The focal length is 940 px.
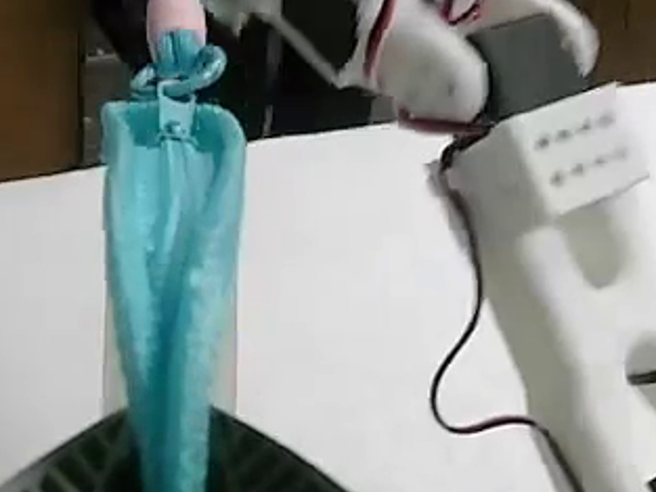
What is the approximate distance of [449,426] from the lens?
1.678ft

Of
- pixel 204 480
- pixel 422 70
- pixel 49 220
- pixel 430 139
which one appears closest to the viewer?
pixel 204 480

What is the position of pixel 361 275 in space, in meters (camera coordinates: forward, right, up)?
(0.590, 0.020, -0.018)

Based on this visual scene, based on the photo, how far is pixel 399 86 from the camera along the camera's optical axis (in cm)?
26.8

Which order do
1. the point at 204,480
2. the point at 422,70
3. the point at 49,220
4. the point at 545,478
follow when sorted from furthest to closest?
the point at 49,220 > the point at 545,478 > the point at 422,70 > the point at 204,480

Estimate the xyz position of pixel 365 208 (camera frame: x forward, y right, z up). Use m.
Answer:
(0.641, 0.025, 0.025)

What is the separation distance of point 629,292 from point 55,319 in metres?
0.333

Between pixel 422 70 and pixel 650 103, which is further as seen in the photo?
pixel 650 103

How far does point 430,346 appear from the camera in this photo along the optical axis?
553 mm

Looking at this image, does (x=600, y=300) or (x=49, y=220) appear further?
(x=49, y=220)

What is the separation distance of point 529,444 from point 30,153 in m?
0.965

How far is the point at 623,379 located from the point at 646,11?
1.734 metres

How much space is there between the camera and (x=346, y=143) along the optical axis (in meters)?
0.697

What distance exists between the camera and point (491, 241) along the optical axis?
278 mm

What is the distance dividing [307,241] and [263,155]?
94 millimetres

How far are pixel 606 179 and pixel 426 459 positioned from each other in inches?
10.05

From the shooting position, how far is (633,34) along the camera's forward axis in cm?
190.5

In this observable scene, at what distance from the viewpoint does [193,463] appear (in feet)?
0.399

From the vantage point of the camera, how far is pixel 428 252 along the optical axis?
2.018 ft

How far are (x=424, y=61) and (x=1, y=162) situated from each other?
112.3 cm

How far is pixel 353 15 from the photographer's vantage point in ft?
0.877

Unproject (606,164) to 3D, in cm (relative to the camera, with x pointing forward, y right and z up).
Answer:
(27.4, 7.6, 2.3)
